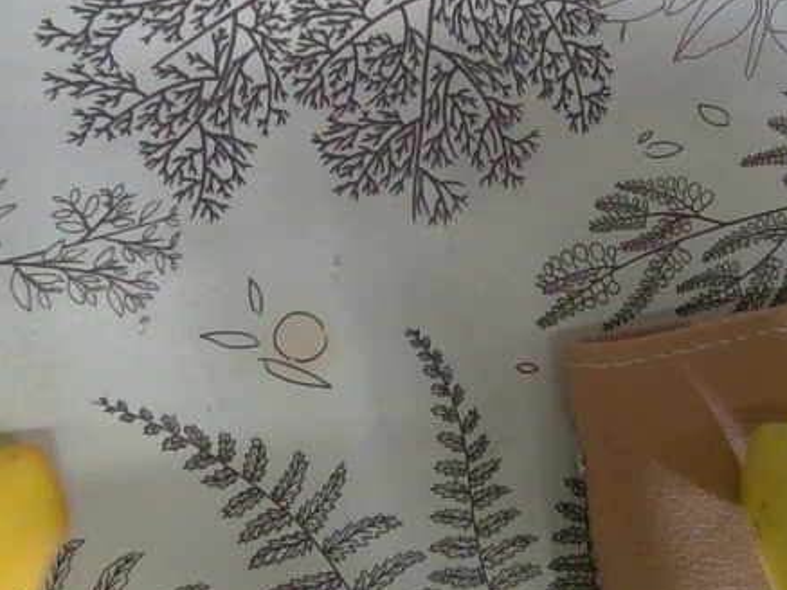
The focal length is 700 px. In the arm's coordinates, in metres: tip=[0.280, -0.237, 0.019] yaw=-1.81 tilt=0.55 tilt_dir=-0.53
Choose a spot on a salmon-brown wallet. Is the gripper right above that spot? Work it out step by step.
Salmon-brown wallet: pixel (670, 400)
Where the gripper would land: (384, 455)
Error right in the image ~ 0.040 m
Error up in the image ~ 0.008 m
Image right, in the arm's axes = (cos(yaw), sin(yaw)) = (cos(-1.81), sin(-1.81)) = (-0.237, -0.972)
Image up, in the arm's axes = (-sin(yaw), cos(yaw)) = (0.972, -0.237)
Move = error right * image right + error up * image up = 0.040 * (-0.237, -0.972) + 0.008 * (0.972, -0.237) = (-0.002, -0.041) m
Goal = tip + move = (0.280, -0.237) + (-0.002, -0.041) = (0.278, -0.278) m
Length of the move = sqrt((-0.002)**2 + (-0.041)**2) = 0.041 m
Lined up (within 0.02 m)? 0.041 >= 0.02, so no
